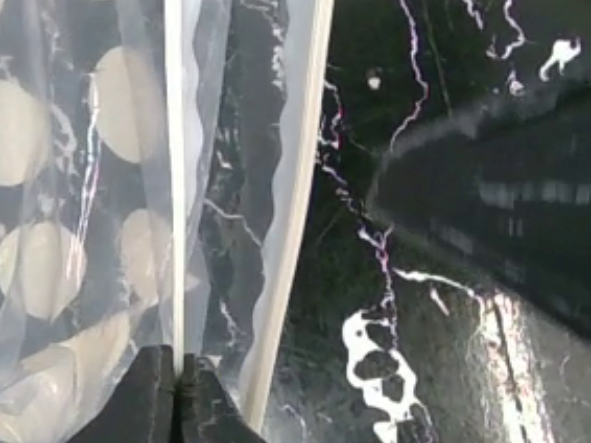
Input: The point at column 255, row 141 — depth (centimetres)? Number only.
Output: 31
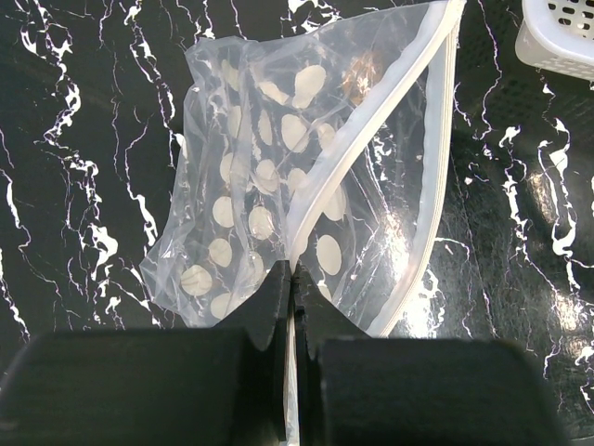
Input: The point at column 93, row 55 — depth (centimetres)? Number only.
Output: 36
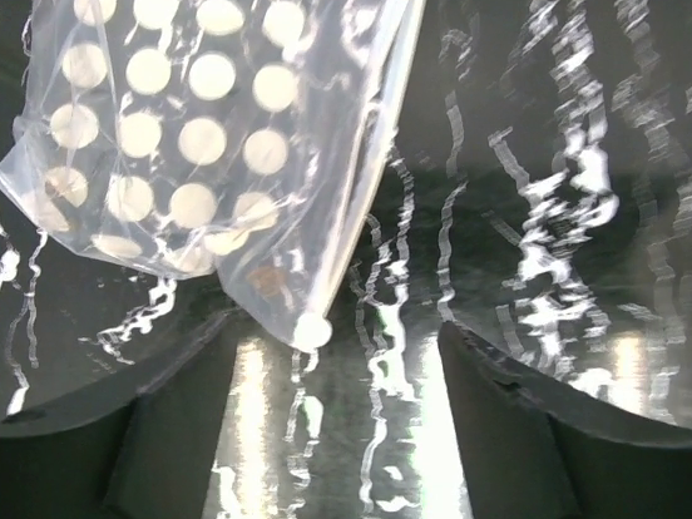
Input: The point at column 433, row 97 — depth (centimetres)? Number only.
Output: 32
